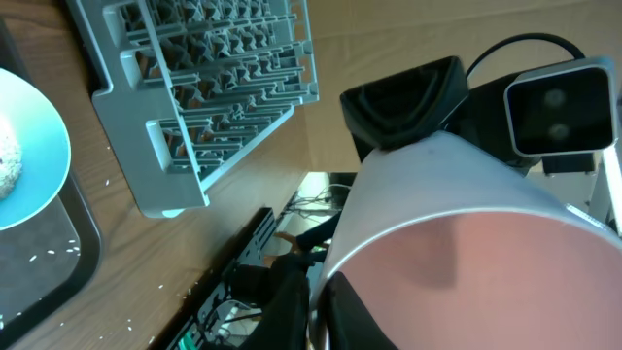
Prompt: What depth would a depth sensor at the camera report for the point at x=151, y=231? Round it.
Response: ~0.42 metres

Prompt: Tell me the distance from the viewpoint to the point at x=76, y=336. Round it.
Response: ~0.32 metres

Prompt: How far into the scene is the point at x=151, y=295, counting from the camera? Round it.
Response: ~0.41 metres

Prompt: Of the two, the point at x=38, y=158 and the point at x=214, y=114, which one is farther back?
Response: the point at x=214, y=114

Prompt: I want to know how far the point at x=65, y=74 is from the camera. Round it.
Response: ~0.31 metres

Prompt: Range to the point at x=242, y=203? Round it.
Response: ~0.63 metres

